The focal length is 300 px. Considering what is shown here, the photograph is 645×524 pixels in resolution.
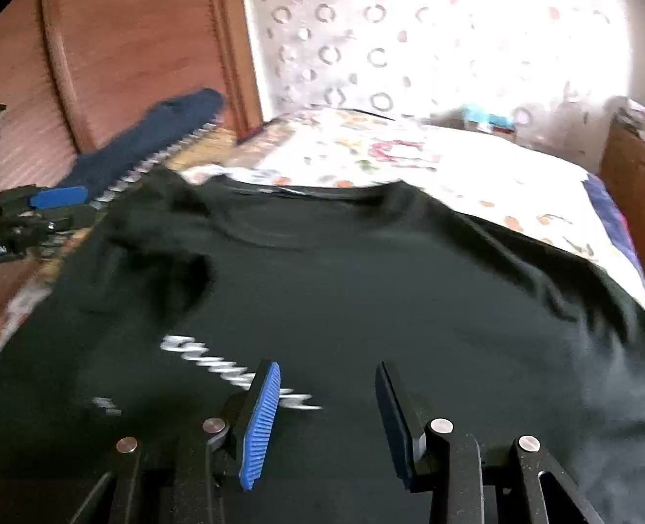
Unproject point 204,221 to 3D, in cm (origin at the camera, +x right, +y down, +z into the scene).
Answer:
(-10.8, -3.9, 27.1)

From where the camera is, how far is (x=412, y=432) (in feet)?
0.23

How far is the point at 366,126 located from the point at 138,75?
2.973 ft

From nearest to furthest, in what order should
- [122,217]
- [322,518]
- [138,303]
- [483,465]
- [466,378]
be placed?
[483,465]
[322,518]
[466,378]
[138,303]
[122,217]

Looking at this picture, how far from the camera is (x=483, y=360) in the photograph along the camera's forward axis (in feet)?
0.46

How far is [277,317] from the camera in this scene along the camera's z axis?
18.1cm

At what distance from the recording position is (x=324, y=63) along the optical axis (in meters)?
1.73

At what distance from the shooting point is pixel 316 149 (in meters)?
1.05

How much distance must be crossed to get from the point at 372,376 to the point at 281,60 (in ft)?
7.28

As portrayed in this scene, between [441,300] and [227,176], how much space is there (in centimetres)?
24.4

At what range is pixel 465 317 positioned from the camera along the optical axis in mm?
164

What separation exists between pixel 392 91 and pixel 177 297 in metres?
1.94

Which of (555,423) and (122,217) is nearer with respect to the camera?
(555,423)

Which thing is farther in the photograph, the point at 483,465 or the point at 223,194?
the point at 223,194

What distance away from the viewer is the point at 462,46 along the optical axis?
52.92 inches

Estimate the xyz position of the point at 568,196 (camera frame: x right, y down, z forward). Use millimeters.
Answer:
(755, -227, 727)

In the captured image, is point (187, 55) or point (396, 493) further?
point (187, 55)

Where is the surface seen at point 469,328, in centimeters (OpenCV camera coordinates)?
(8.2, 3.6, 15.7)

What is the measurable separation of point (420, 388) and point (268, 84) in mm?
2301

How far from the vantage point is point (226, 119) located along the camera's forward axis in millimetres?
1133

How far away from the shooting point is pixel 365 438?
0.394 feet

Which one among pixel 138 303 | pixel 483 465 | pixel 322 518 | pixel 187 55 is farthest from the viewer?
pixel 187 55

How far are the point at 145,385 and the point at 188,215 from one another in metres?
0.17
